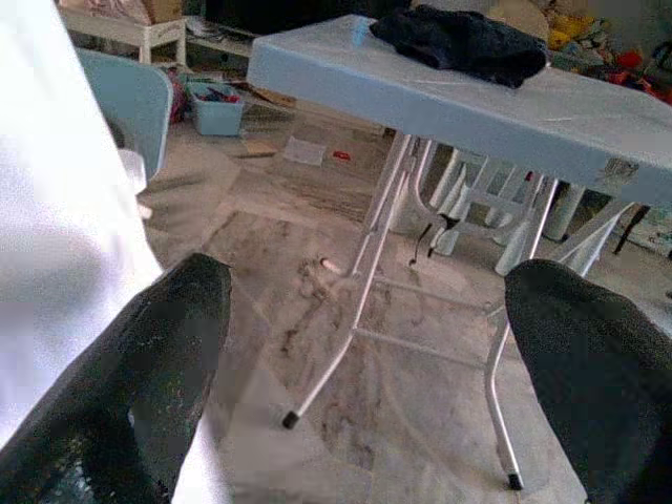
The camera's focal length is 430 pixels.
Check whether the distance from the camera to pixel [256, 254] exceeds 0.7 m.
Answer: Yes.
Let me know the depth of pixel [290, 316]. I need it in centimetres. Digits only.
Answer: 110.4
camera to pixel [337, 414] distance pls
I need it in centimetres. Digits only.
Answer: 91.3
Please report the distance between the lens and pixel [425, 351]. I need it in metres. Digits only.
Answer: 0.934
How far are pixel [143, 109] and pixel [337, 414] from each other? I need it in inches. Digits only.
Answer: 27.1
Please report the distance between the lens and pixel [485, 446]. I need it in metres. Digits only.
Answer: 0.936
